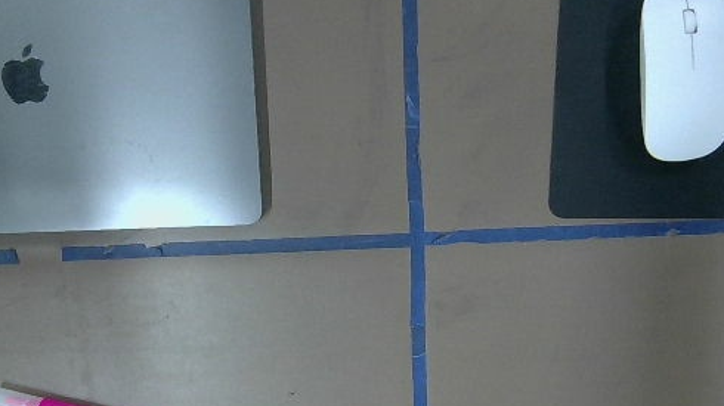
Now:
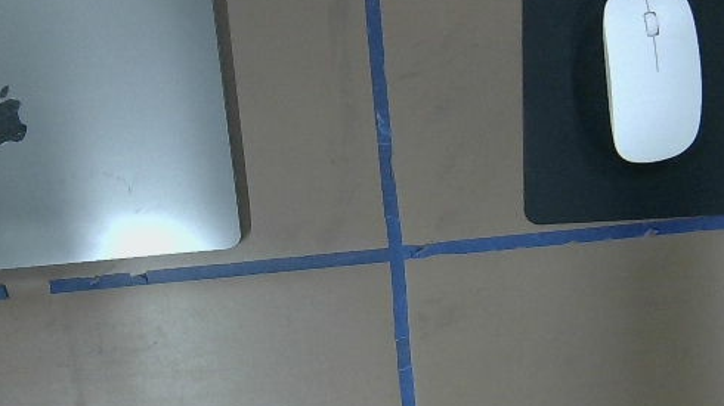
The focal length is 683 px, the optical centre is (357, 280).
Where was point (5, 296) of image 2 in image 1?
[15, 260]
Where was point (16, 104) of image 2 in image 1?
[39, 63]
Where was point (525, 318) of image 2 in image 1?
[542, 311]
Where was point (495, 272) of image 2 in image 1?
[516, 263]
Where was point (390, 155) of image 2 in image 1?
[418, 139]
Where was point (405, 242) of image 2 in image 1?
[427, 229]
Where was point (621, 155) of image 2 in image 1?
[649, 153]
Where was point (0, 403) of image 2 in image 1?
[4, 370]
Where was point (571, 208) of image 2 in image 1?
[595, 203]
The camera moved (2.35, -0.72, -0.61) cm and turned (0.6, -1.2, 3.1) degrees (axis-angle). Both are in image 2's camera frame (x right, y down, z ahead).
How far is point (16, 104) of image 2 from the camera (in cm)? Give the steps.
Same point in image 1: (39, 63)
Lens distortion: small
With the camera's turn undone = (39, 63) rotated by (-0.6, 1.2, -3.1) degrees = (46, 90)
Parallax in x = 46 - 16 = 30 px
Pixels from centre = 46 - 357 = -311 px
Depth = (focal length * move right - pixels from centre * move ahead) / parallax = (683 * 2.35 - (-311) * (-0.61)) / 30 = (1605.05 - 189.71) / 30 = 1415.34 / 30 = 47.2 cm
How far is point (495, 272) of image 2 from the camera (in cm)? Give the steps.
Same point in image 1: (516, 263)
Lens distortion: small
With the camera's turn undone = (516, 263) rotated by (-0.6, 1.2, -3.1) degrees = (530, 261)
Parallax in x = 530 - 495 = 35 px
Pixels from centre = 530 - 357 = 173 px
Depth = (focal length * move right - pixels from centre * move ahead) / parallax = (683 * 2.35 - 173 * (-0.61)) / 35 = (1605.05 - (-105.53)) / 35 = 1710.58 / 35 = 48.9 cm
